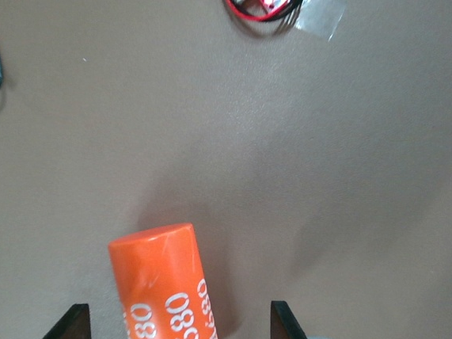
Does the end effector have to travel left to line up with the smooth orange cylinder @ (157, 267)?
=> Yes
